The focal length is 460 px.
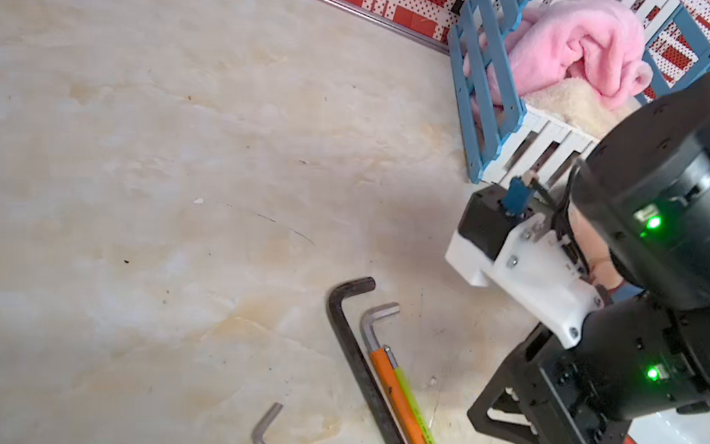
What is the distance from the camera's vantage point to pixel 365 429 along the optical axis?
32.4 centimetres

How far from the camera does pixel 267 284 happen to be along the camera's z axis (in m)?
0.367

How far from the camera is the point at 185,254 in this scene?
0.359 m

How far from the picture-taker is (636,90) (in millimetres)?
562

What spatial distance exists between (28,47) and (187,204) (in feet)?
0.513

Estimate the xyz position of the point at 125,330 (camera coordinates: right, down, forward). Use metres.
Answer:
(-0.134, 0.064, 0.315)

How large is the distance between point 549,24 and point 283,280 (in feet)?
1.328

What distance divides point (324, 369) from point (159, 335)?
10.5 centimetres

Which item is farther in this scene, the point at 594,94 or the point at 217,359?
the point at 594,94

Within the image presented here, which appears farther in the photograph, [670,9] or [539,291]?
[670,9]

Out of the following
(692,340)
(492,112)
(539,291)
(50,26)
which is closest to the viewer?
(692,340)

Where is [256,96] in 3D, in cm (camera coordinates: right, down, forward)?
(-8.5, -10.8, 48.1)

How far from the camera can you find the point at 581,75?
54.9 centimetres

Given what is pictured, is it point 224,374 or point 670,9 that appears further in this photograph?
point 670,9

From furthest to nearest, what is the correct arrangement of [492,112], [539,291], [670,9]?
[670,9] → [492,112] → [539,291]

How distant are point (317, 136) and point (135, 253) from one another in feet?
0.652

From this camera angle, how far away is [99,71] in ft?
1.403

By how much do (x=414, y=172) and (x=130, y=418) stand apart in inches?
12.95

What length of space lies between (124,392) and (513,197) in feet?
0.809

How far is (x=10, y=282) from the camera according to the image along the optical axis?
12.29 inches

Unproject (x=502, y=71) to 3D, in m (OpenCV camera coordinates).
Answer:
(0.172, -0.162, 0.521)

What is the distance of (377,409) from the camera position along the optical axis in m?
0.330

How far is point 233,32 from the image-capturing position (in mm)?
523
